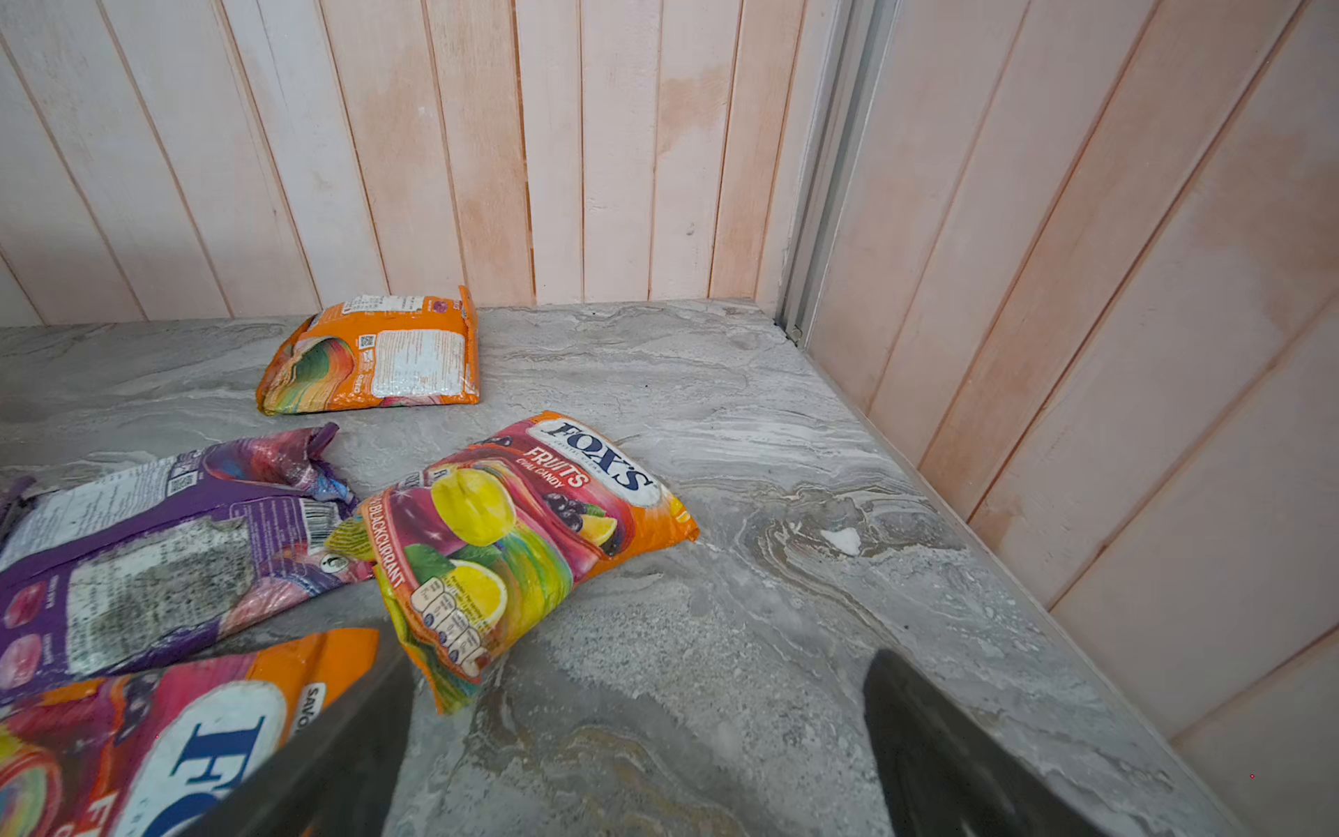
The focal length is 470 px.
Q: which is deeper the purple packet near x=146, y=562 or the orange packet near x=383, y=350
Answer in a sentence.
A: Of the purple packet near x=146, y=562 and the orange packet near x=383, y=350, the one with the larger depth is the orange packet.
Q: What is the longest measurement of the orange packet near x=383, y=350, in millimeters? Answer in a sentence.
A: Measured end to end, the orange packet near x=383, y=350 is approximately 147 millimeters.
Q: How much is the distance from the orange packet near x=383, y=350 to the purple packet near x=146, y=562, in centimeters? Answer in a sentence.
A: The estimated distance from the purple packet near x=146, y=562 to the orange packet near x=383, y=350 is 18.2 centimeters.
